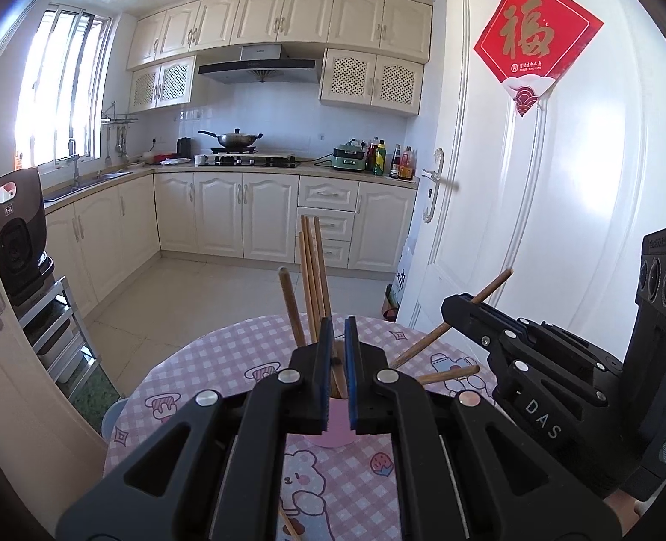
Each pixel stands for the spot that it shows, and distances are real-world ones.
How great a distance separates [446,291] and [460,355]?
35.5 centimetres

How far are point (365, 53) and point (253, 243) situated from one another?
1.67 metres

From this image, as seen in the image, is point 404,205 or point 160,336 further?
point 404,205

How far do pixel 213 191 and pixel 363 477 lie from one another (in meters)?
1.90

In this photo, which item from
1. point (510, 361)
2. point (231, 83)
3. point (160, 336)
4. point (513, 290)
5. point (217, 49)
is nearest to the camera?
point (510, 361)

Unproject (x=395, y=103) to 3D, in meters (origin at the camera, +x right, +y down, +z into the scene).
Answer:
(0.461, -1.228, 1.628)

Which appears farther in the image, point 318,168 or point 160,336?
point 318,168

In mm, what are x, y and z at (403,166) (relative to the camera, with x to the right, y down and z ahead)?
(504, -744, 1741)

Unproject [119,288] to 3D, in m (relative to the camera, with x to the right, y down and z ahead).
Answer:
(-1.489, 0.149, 1.395)

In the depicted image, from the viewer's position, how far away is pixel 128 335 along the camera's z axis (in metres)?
1.14

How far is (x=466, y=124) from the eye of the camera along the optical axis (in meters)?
0.59

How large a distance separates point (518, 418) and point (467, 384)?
314mm

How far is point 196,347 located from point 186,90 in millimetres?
2189

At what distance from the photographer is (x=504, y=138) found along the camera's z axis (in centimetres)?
44.7

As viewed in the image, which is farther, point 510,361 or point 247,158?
point 247,158

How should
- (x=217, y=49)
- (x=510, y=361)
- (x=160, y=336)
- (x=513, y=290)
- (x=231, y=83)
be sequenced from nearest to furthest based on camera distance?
(x=510, y=361)
(x=513, y=290)
(x=160, y=336)
(x=217, y=49)
(x=231, y=83)

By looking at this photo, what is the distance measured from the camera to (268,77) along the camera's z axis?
1.60 metres

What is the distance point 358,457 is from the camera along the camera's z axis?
0.787 feet

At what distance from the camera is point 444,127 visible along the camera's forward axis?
685 millimetres

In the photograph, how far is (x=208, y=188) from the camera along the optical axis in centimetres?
169.3

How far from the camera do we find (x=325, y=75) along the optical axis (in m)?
1.53

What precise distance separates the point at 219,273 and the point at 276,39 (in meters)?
1.79

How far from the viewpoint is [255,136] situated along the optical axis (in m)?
1.79
